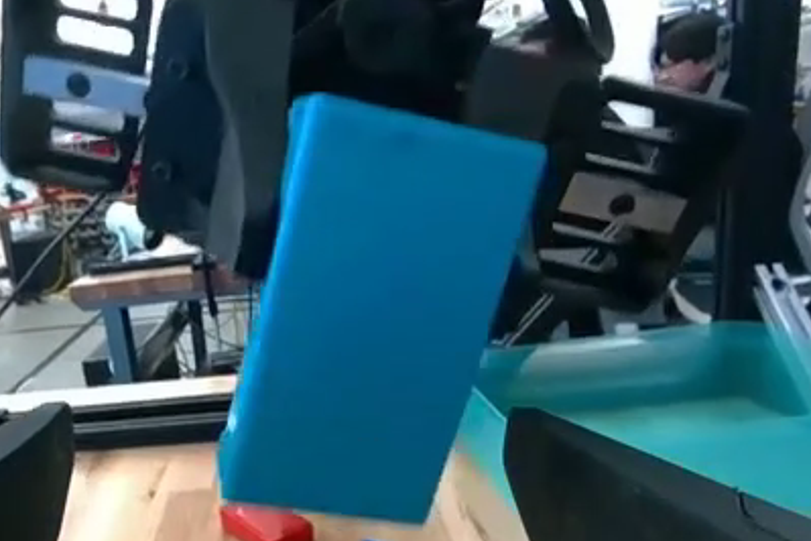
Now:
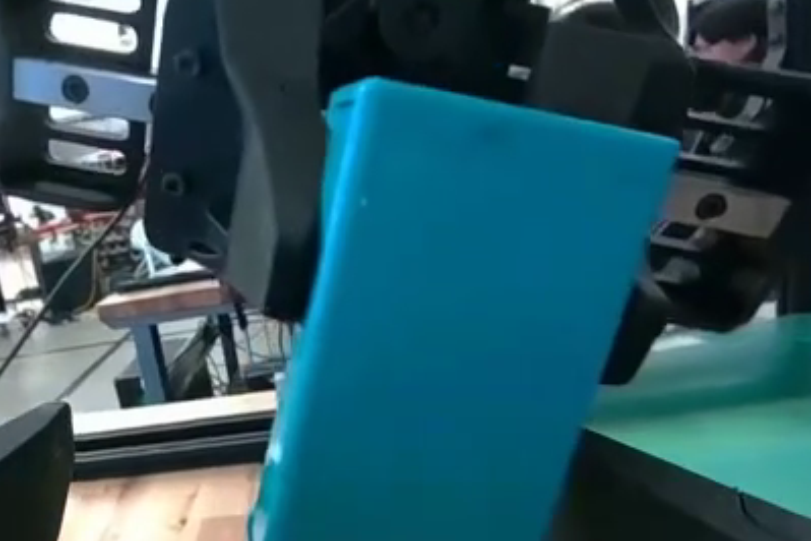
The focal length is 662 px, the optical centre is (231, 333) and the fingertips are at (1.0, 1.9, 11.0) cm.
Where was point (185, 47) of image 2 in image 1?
[176, 54]
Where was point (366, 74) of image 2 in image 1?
[318, 89]
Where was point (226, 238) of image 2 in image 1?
[206, 218]
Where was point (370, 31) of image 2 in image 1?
[337, 45]
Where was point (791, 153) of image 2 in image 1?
[693, 162]
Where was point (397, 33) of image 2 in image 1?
[359, 49]
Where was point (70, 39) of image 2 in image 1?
[74, 40]
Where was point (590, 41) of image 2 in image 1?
[516, 62]
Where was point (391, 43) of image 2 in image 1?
[354, 57]
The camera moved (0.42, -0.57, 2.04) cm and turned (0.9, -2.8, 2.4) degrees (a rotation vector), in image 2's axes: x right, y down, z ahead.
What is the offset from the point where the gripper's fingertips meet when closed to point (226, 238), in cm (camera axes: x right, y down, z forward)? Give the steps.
Same point in image 1: (206, 218)
Lens distortion: small
Without the rotation = (206, 218) rotated by (-0.9, 2.8, -2.4) degrees = (234, 229)
Shift in y = 229 - 238 = -9 px, too small to triangulate
Depth by eye ~ 13.7 cm
Right of the camera = (x - centre x) * depth / focal length = (226 - 231) * 13.7 / 662 = -0.1 cm
Down from the camera = (y - centre y) * depth / focal length = (238 - 333) * 13.7 / 662 = -2.0 cm
From the fingertips = (right, down, depth) - fingertips = (-0.1, -2.0, 13.7) - (1.0, 1.9, 11.0) = (-1.1, -3.9, 2.7) cm
If I closed now, would that point be between the fingertips? no
